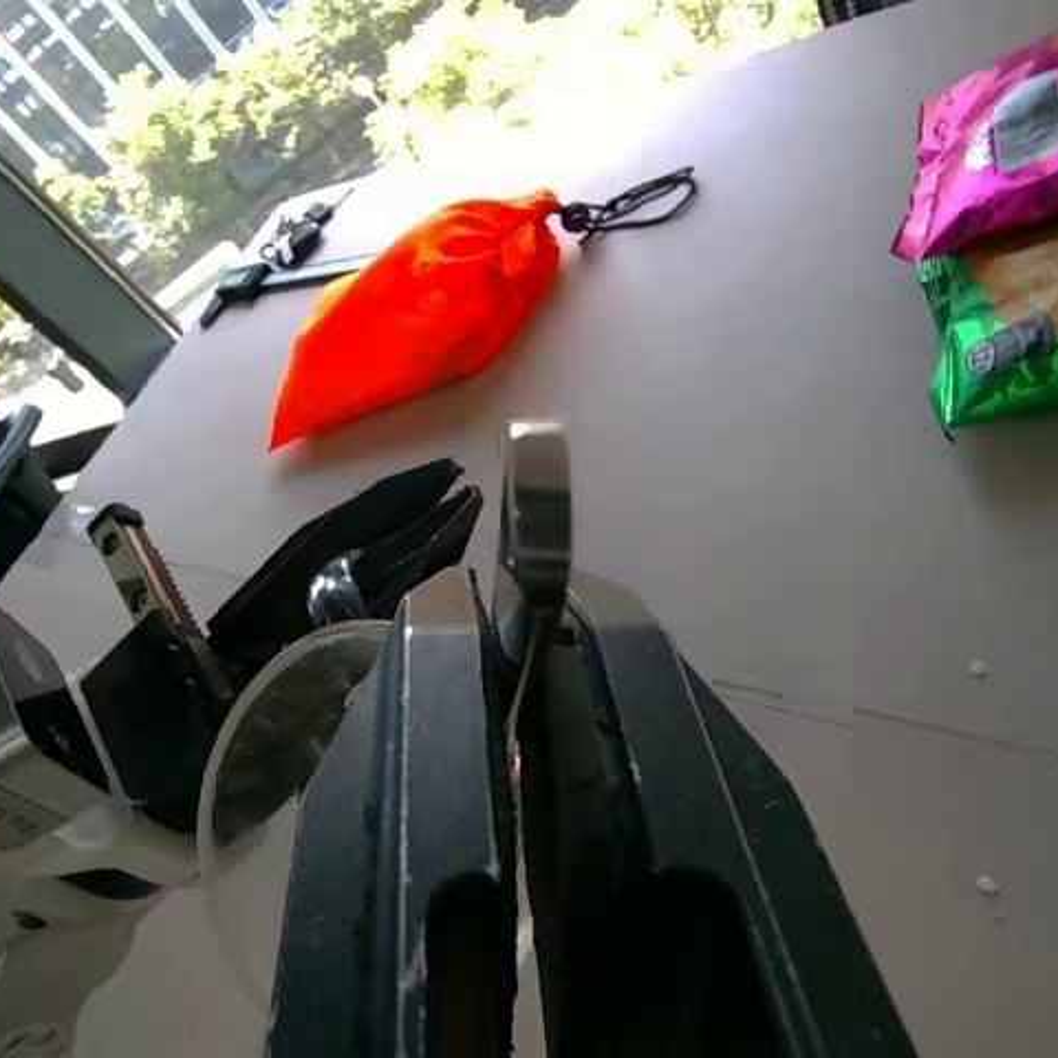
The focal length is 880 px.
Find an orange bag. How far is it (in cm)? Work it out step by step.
Position in the image: (402, 329)
Endpoints: (274, 418), (548, 228)
Size in pixels = sqrt((548 - 274)^2 + (418 - 228)^2) = 333 px
True size: about 19.6 cm
Distance from the camera = focal length * true size / size in pixels = 880 * 19.6 / 333 = 51.8 cm
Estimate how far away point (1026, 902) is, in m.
0.214
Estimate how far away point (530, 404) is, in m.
0.443
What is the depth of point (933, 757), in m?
0.244
